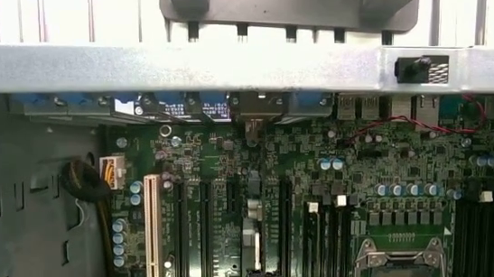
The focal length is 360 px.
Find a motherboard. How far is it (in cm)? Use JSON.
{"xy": [334, 200], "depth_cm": 27.0}
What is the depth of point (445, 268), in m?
0.289
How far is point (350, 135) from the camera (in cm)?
27.5
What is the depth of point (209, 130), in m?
0.274
